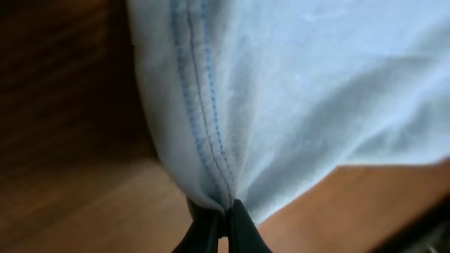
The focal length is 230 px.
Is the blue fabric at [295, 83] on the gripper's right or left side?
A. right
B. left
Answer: A. right
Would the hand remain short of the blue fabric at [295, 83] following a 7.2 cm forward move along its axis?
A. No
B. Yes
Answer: A. No
